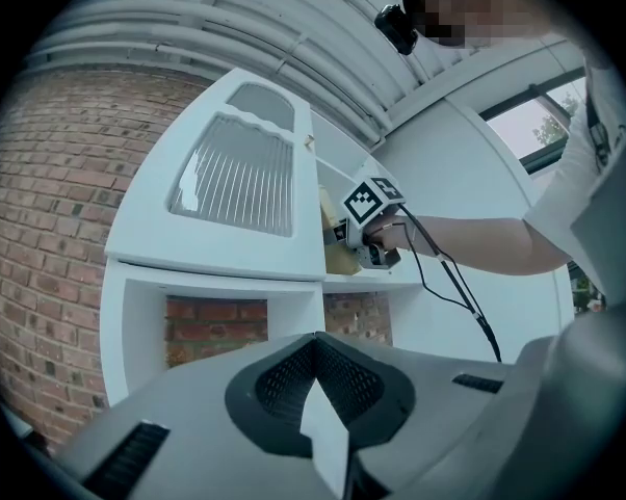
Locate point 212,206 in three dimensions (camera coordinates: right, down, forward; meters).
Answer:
(-0.137, -0.060, 0.191)

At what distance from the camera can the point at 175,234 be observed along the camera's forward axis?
149 mm

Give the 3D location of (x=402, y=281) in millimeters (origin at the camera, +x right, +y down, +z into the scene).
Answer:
(366, 126, 578)

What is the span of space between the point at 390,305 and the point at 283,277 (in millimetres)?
811

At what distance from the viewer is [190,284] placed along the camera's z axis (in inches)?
6.05

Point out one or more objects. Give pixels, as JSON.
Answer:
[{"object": "smooth grey moulded shell", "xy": [192, 445]}]

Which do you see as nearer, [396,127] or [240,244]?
[240,244]

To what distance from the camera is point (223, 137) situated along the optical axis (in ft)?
0.749

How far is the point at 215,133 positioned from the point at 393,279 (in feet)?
2.128

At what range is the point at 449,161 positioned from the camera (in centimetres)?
86.9

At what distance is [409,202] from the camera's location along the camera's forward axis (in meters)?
1.114

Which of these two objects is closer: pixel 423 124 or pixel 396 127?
pixel 423 124

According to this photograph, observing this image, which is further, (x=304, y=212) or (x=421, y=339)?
(x=421, y=339)

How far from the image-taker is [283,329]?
0.322 metres

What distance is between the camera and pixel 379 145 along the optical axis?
123.1 cm

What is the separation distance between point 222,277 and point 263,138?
0.286 meters

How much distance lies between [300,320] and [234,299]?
0.272 meters

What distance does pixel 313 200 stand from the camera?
30.1 centimetres
